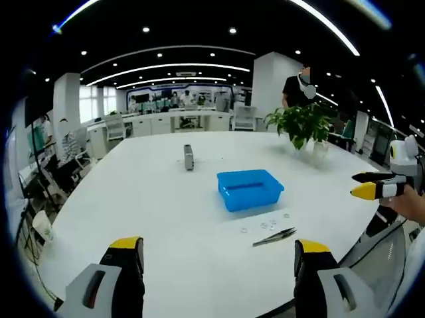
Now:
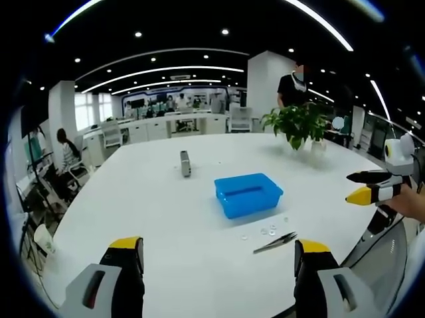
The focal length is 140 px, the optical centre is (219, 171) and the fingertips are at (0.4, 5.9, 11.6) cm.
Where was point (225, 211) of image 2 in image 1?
[226, 204]
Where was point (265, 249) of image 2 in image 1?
[265, 243]
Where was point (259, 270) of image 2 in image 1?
[258, 264]
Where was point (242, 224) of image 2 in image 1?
[243, 217]
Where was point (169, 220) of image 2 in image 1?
[170, 213]
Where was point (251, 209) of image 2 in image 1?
[252, 203]
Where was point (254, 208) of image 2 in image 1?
[255, 203]
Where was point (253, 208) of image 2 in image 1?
[254, 203]
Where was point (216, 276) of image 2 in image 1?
[215, 269]
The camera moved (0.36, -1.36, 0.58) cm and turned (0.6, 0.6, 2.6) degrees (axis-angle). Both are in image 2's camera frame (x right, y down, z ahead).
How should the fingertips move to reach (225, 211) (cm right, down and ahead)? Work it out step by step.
Match in image 1: (226, 204)
Lens distortion: small
Corrected for the turn = (226, 204) rotated by (-0.6, -0.6, -2.6) degrees = (226, 205)
Disparity in y = 205 - 211 = -6 px, too small to triangulate
Estimated depth: about 33.3 cm
Right of the camera = (x - centre x) * depth / focal length = (225 - 219) * 33.3 / 140 = 1.4 cm
Down from the camera = (y - centre y) * depth / focal length = (211 - 171) * 33.3 / 140 = 9.5 cm
From the fingertips = (right, down, depth) - fingertips = (1.4, 9.5, 33.3) - (0.4, 5.9, 11.6) = (1.0, 3.6, 21.7) cm
Between the fingers? no
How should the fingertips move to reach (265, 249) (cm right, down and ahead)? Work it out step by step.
Match in image 1: (265, 243)
Lens distortion: too large to triangulate
Estimated depth: about 25.5 cm
Right of the camera: about 9.7 cm
Down from the camera: about 16.6 cm
From the fingertips = (right, down, depth) - fingertips = (9.7, 16.6, 25.5) - (0.4, 5.9, 11.6) = (9.3, 10.7, 13.9) cm
Between the fingers? no
